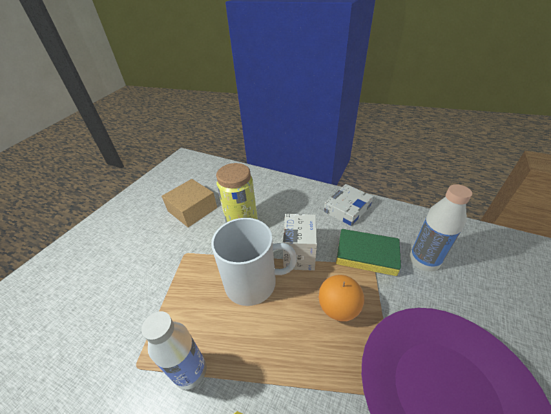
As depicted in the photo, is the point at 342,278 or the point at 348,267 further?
the point at 348,267

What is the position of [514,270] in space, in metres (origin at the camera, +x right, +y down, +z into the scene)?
(0.417, 0.111, 0.486)

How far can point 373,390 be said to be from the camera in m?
0.35

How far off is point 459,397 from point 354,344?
13.4 centimetres

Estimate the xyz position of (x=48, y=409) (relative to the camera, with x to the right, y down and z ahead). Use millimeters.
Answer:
(-297, 265, 365)

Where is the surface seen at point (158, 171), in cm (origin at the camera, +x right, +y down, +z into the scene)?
(-31.9, -9.7, 76.2)

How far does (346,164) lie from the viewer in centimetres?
221.4

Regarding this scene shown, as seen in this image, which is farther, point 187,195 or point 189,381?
point 187,195

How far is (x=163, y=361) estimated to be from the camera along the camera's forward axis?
30.6 centimetres

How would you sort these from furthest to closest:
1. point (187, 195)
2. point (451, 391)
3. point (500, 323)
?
point (187, 195)
point (500, 323)
point (451, 391)

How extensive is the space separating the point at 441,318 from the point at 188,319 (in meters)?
0.38

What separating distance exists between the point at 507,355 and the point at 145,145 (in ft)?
9.35

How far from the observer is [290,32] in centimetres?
137.3

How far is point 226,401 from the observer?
363 mm

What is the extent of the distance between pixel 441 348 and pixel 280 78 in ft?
4.87

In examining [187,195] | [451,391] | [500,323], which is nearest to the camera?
[451,391]

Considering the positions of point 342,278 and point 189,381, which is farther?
point 342,278

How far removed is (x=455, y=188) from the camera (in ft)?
1.33

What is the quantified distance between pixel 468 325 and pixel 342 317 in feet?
0.59

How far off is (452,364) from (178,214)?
53.5 centimetres

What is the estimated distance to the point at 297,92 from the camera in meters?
1.55

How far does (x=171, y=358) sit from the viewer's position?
30.7 cm

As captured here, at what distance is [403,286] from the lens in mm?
473
